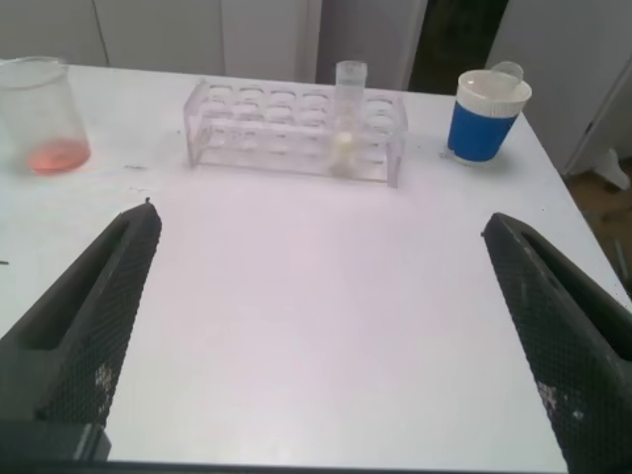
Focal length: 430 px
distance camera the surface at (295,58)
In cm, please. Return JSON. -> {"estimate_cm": 107.9}
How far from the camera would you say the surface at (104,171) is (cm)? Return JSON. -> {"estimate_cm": 46.6}
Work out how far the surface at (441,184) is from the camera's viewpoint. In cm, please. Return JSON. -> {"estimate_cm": 49.4}
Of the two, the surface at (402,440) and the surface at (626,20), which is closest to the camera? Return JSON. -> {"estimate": "surface at (402,440)"}
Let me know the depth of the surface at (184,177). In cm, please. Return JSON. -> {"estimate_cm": 47.1}
